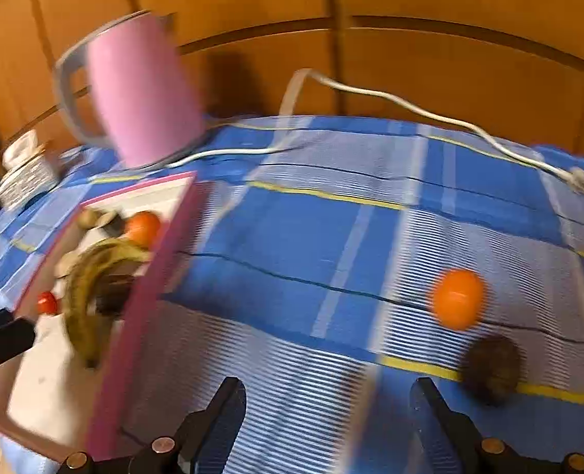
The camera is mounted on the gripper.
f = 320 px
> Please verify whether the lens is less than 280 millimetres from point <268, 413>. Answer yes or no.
Yes
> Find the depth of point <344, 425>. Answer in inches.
6 inches
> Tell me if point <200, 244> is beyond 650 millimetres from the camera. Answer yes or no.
No
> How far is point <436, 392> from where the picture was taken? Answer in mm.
89 millimetres
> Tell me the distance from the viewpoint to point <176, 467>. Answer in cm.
6 centimetres
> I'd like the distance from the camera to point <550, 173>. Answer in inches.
12 inches
